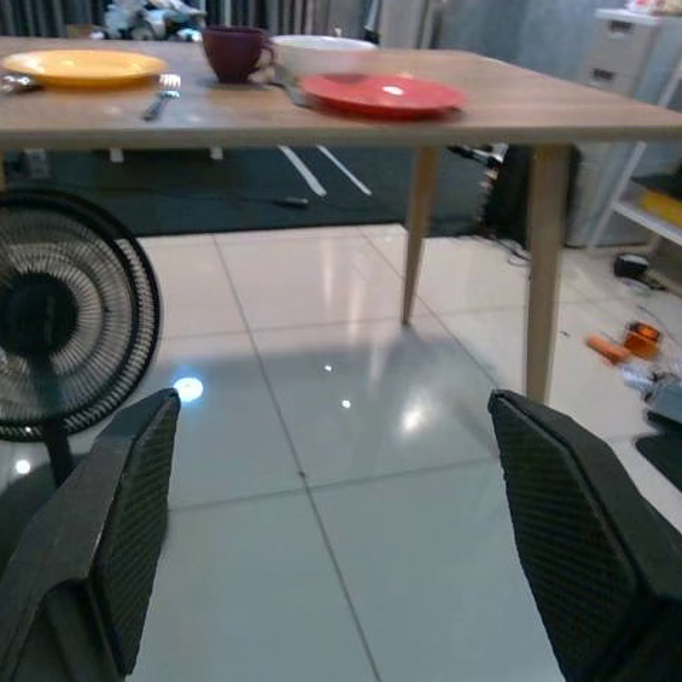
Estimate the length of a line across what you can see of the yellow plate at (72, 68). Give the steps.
True span ~ 20.1 cm
Edges: (4, 68), (165, 68)
Span in pixels = 165 - 4 = 161 px
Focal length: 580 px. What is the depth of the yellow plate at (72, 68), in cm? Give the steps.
Depth = focal length * true span / span in pixels = 580 * 20.1 / 161 = 72.4 cm
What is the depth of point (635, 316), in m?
1.705
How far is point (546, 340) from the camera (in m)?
0.951
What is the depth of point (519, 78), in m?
0.954
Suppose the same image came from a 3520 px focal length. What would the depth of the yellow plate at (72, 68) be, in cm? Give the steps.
Depth = focal length * true span / span in pixels = 3520 * 20.1 / 161 = 439.5 cm
